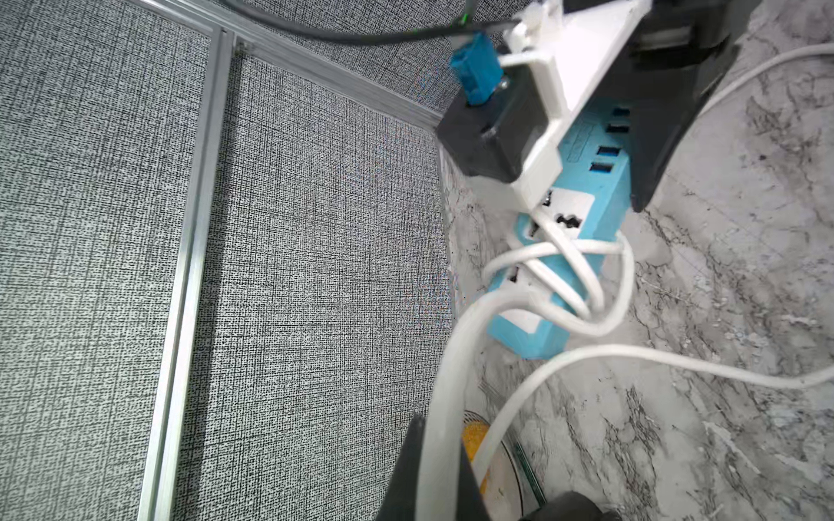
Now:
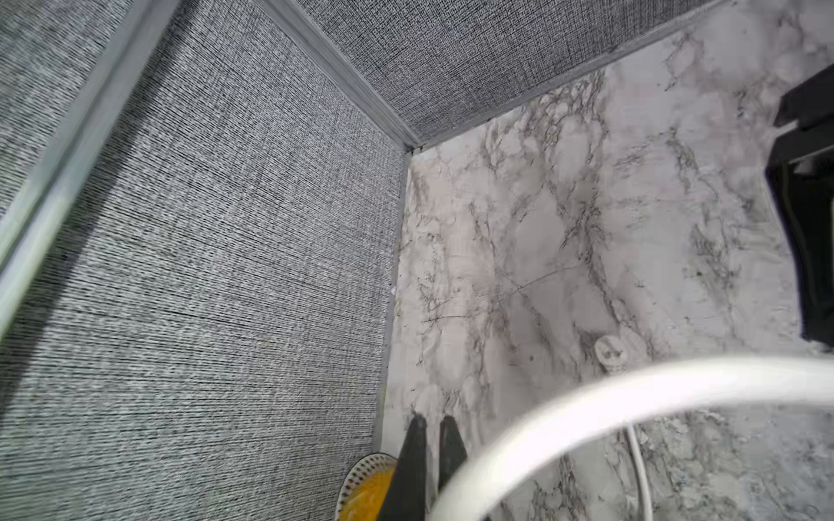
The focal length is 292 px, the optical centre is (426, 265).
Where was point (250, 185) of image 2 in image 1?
[310, 215]
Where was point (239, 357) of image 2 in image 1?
[334, 349]
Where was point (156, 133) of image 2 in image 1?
[238, 201]
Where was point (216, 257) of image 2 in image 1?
[299, 278]
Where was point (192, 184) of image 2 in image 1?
[270, 229]
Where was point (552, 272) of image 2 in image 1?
hidden
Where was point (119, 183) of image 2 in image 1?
[226, 244]
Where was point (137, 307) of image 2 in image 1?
[258, 326]
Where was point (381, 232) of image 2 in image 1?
[427, 218]
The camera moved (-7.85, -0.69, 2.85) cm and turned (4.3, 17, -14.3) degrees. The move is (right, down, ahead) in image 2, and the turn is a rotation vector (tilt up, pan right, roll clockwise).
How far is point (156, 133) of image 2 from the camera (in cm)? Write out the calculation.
Match in image 1: (238, 201)
Lens distortion: small
With the camera's turn undone = (238, 201) rotated by (-4.3, -17, 14.3) degrees = (117, 141)
Shift in x = 117 − 156 = -39 px
Pixels from centre = 117 − 426 = -309 px
Depth = (focal length × move right − pixels from centre × move ahead) / shift = (292 × (-7.85) − (-309) × 2.85) / (-39) = (-2292.2 − (-880.65)) / (-39) = -1411.55 / (-39) = 36.2 cm
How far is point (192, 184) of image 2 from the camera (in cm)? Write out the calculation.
Match in image 1: (270, 229)
Lens distortion: small
With the camera's turn undone = (270, 229) rotated by (-4.3, -17, 14.3) degrees = (153, 187)
Shift in x = 153 − 192 = -39 px
Pixels from centre = 153 − 426 = -273 px
Depth = (focal length × move right − pixels from centre × move ahead) / shift = (292 × (-7.85) − (-273) × 2.85) / (-39) = (-2292.2 − (-778.05)) / (-39) = -1514.15 / (-39) = 38.8 cm
